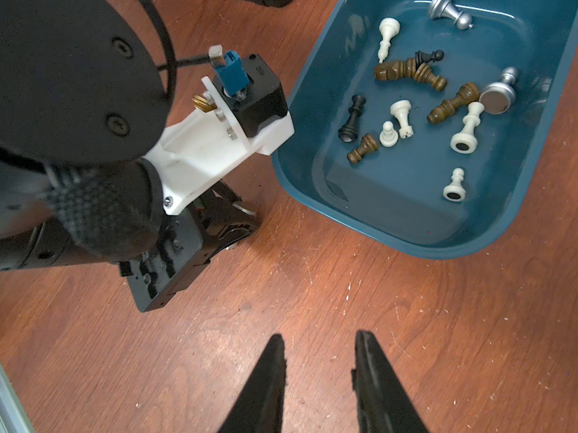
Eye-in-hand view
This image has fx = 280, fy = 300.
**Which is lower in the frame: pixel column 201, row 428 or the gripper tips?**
pixel column 201, row 428

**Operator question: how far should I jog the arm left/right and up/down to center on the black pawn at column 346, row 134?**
right 1.6 cm, up 2.1 cm

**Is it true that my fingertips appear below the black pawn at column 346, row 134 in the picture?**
yes

